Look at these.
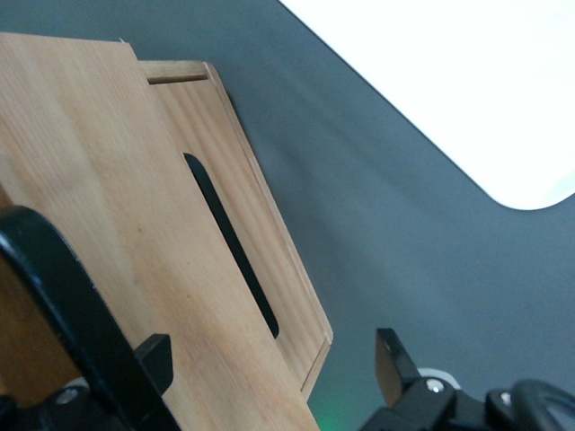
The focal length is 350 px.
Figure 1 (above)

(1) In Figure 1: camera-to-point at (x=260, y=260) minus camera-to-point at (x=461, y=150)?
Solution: roughly 4.6 cm
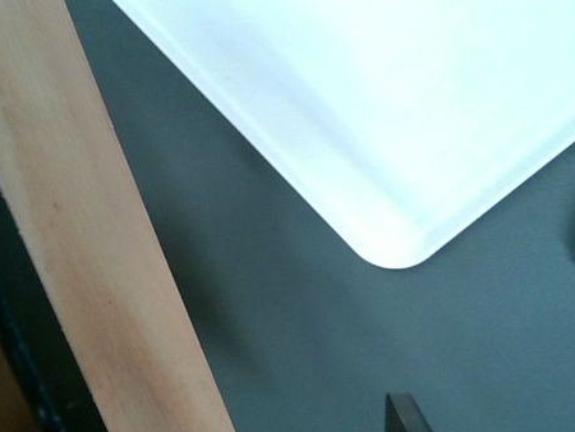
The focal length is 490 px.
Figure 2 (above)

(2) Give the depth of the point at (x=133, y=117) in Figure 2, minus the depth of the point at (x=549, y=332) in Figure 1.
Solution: 7.6 cm
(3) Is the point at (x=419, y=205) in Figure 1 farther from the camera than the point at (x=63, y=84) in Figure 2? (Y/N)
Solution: Y
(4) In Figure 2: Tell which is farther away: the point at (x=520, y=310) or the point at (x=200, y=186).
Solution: the point at (x=200, y=186)
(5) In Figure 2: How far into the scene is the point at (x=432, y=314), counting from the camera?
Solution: roughly 35.6 cm
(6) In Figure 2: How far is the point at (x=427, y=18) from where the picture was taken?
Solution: roughly 30.8 cm
